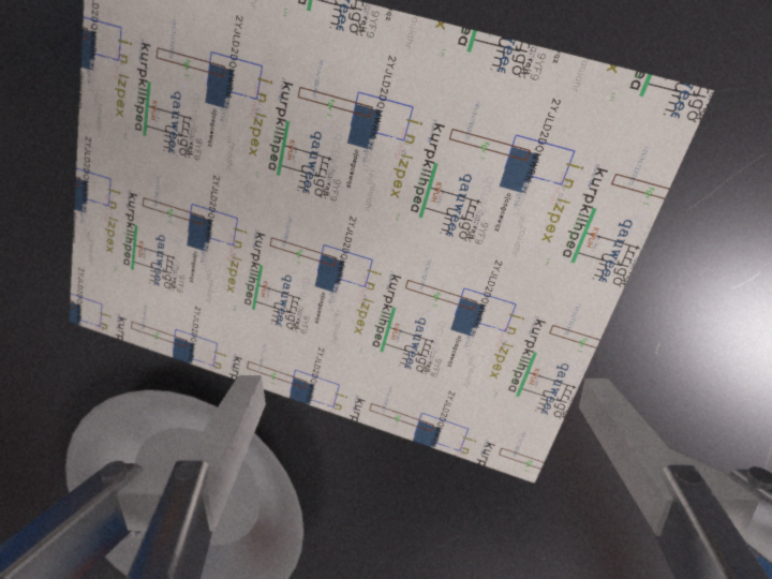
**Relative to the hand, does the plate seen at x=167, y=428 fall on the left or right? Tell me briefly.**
Hmm, left.

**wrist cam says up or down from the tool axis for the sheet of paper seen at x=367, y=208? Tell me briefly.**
The answer is up.

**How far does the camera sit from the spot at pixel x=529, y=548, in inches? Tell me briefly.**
Around 10.5 inches.

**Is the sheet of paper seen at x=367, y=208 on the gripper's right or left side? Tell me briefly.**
Pretty sure it's left.

